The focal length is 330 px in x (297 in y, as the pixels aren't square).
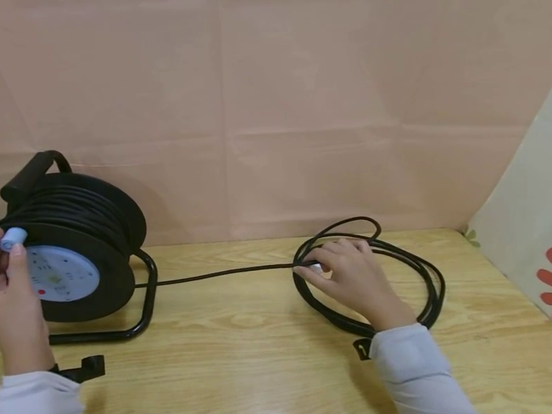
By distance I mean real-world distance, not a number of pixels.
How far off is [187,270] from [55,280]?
25.4cm

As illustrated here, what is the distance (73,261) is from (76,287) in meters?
0.060

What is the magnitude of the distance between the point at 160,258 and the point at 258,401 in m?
0.341

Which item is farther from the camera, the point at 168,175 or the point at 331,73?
the point at 168,175

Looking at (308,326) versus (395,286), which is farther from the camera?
(395,286)

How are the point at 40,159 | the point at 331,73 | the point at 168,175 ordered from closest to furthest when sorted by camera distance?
the point at 40,159
the point at 331,73
the point at 168,175

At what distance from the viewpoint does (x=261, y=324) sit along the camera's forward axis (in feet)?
1.845

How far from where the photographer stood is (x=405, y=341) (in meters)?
0.414

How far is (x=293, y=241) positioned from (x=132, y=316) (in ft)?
1.198

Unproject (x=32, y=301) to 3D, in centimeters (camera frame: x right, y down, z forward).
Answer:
(-26.4, 11.5, 32.1)

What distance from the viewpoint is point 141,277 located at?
0.602m

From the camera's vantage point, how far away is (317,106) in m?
0.561

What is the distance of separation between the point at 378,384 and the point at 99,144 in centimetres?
59.1

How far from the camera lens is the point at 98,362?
0.375 meters

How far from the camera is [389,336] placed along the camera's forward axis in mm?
421

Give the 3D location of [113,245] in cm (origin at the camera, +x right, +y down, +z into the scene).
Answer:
(-22.8, 6.1, 43.6)

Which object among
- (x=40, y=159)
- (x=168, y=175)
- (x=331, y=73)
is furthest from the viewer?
(x=168, y=175)

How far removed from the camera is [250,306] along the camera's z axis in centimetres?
59.0

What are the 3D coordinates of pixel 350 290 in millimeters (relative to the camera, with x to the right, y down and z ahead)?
(94, 120, 452)

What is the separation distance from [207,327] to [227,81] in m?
0.442

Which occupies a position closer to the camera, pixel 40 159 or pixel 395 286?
pixel 40 159

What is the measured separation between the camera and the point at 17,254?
13.20 inches

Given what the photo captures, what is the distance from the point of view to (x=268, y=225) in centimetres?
74.9
